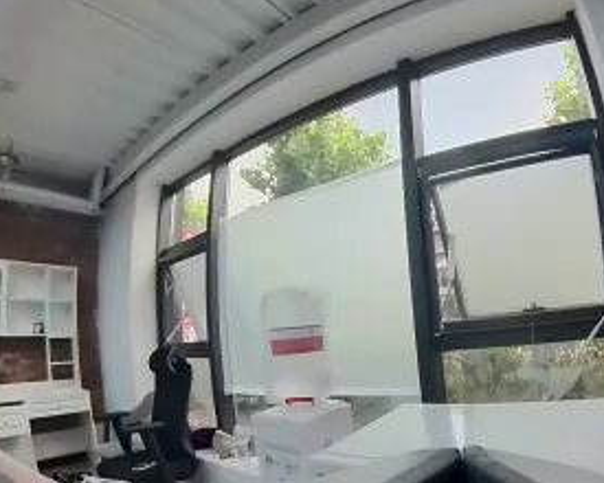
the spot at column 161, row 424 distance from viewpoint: 76.3 inches
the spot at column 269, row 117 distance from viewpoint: 97.7 inches
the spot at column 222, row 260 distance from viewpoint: 108.3 inches
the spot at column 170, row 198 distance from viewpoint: 140.9 inches
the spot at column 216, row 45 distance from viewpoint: 90.0 inches
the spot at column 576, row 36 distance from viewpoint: 44.5 inches
